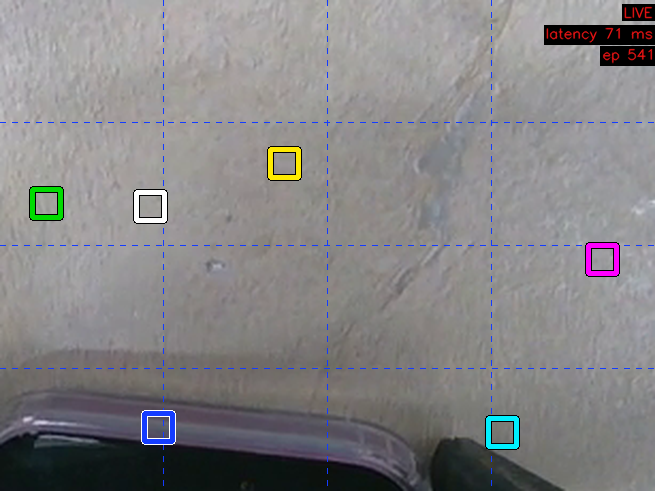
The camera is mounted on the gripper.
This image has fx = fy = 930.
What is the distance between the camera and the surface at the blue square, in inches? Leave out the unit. 5.6
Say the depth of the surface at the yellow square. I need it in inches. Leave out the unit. 5.4
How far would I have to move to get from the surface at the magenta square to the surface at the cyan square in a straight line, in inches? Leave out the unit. 1.2
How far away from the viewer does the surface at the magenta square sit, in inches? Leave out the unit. 5.7
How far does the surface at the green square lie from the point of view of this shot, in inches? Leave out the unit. 5.4
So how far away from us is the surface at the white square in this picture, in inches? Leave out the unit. 5.5
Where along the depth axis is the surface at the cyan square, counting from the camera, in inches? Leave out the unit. 6.0
